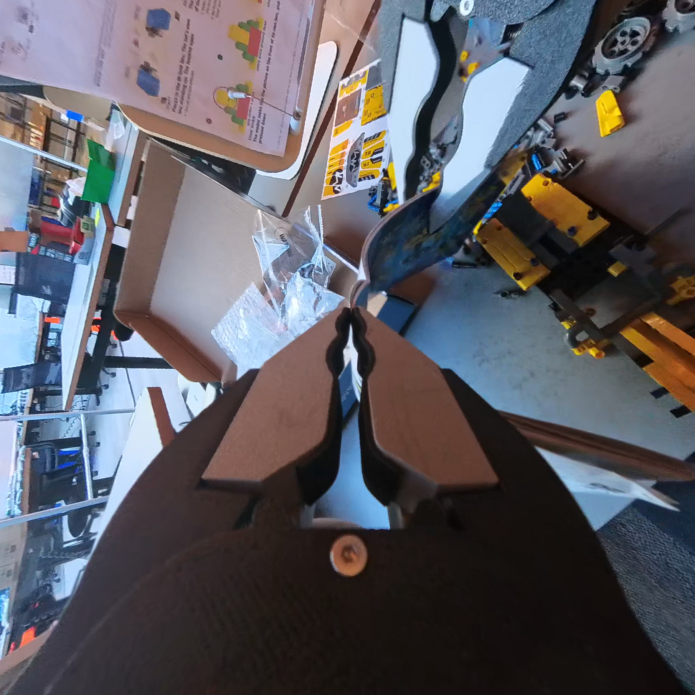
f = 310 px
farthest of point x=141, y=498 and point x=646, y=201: point x=646, y=201
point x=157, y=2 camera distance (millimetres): 379
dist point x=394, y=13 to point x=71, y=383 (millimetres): 2348
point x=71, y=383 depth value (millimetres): 1813
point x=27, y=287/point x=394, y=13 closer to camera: point x=394, y=13
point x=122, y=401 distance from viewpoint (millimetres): 3748
